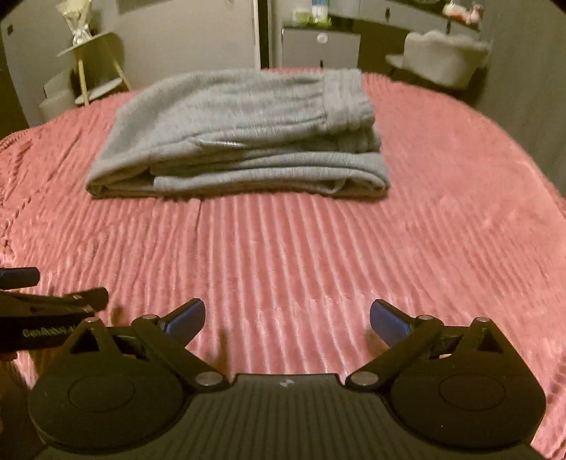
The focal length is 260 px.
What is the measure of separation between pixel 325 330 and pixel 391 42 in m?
1.50

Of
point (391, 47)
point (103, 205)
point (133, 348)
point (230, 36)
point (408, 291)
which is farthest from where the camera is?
point (230, 36)

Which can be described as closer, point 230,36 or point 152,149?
point 152,149

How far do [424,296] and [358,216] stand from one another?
11.7 cm

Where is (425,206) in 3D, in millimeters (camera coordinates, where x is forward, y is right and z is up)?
(307, 181, 45)

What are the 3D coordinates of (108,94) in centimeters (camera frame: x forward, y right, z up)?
(135.2, -128.2, 105.4)

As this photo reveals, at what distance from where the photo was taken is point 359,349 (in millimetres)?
202

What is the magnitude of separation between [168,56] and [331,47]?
1.14 metres

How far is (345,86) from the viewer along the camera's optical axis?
305 millimetres

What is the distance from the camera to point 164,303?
223 millimetres

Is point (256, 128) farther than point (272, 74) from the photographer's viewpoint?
No

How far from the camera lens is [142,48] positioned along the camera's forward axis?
1282 mm

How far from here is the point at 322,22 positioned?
3.506 feet

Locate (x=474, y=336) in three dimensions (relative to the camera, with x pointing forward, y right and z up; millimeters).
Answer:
(68, 64, -32)

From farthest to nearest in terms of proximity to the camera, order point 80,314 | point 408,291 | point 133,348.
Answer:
point 408,291, point 80,314, point 133,348

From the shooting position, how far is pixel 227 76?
379 mm

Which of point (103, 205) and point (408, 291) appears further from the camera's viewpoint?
point (103, 205)

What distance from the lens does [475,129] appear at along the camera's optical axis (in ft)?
1.45

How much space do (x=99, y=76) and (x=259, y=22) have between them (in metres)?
1.25

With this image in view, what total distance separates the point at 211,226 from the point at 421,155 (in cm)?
33.4

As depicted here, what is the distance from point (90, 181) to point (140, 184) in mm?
81

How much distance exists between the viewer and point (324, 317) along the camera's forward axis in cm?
22.1

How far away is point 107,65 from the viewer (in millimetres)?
1255
